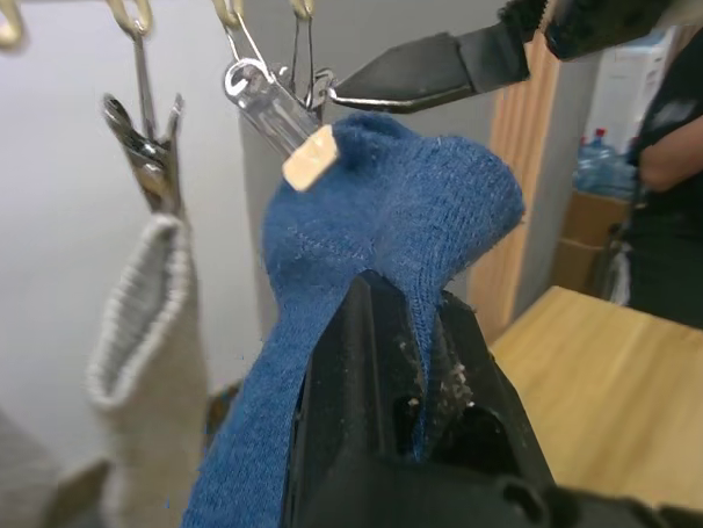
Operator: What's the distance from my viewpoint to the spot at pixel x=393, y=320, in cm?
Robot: Maybe 7.3 centimetres.
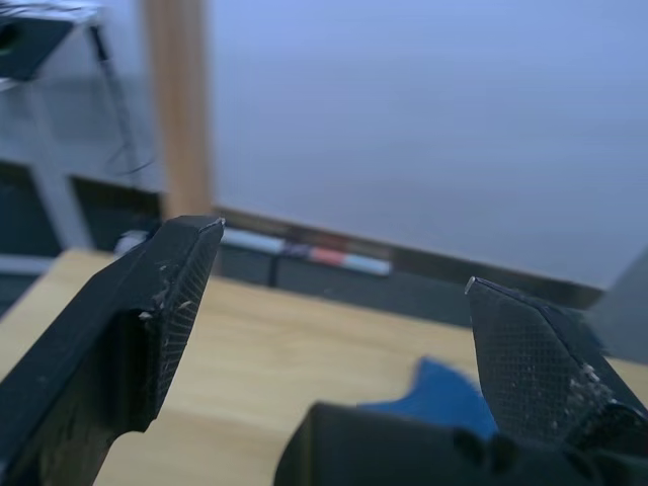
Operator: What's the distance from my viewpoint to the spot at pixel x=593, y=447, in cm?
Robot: Maybe 6.2 centimetres.
